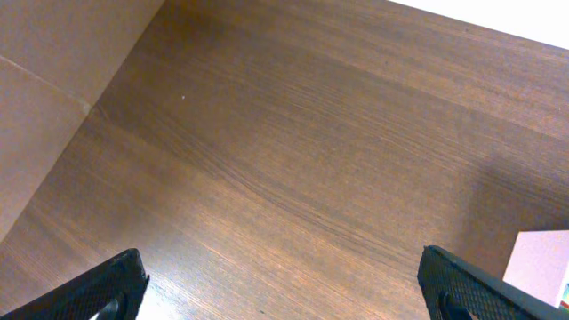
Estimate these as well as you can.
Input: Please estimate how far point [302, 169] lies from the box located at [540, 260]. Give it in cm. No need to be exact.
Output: 31 cm.
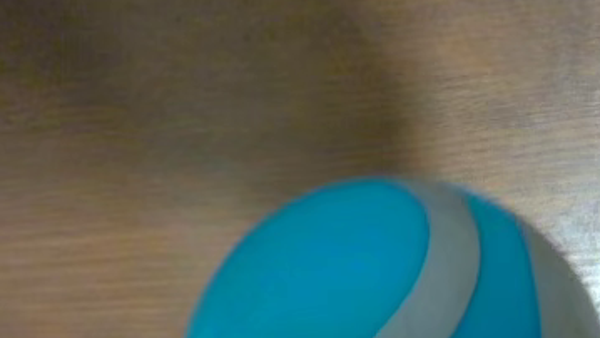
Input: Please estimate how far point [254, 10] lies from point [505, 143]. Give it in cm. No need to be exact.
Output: 6 cm.
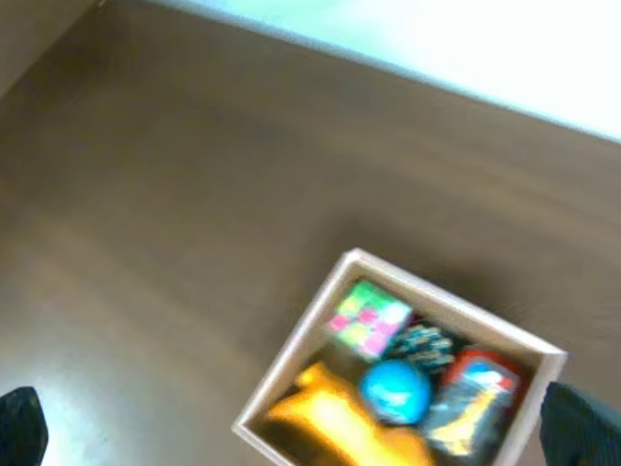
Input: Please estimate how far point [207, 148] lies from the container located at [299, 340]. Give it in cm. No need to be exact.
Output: 36 cm.
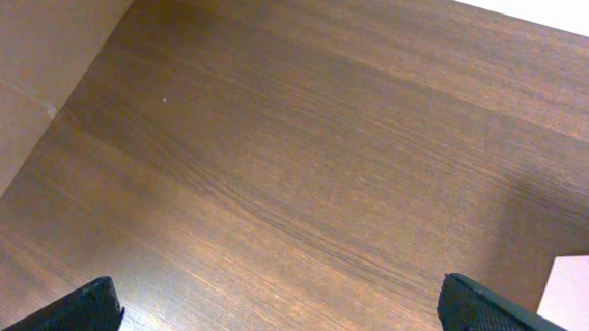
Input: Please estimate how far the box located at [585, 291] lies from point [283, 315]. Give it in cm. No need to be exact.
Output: 31 cm.
